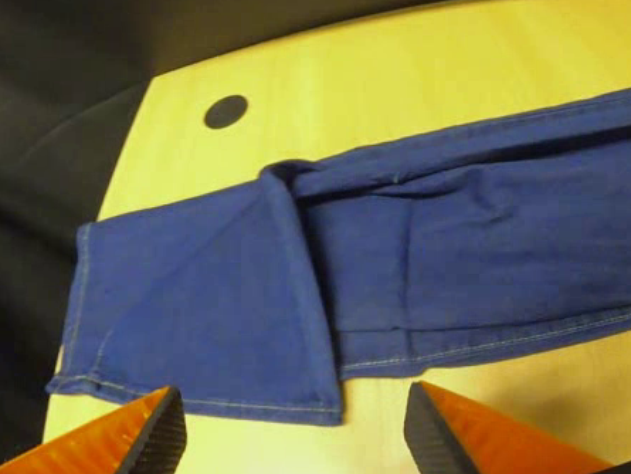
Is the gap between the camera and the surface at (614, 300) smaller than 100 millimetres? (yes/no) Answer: no
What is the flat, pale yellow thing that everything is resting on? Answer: A table top
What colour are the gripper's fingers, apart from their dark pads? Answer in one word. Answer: Orange
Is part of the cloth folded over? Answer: Yes, it is.
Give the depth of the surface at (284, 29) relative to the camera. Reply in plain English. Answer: From where the picture was taken, the surface at (284, 29) is about 444 millimetres away.
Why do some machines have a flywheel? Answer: A flywheel stores energy as it spins, which helps keep the machine running at a steady speed.
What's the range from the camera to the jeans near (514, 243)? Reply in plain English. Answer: The estimated depth of the jeans near (514, 243) from the camera is 265 millimetres.
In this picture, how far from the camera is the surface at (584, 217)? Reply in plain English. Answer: The z-distance from the camera to the surface at (584, 217) is 257 millimetres.
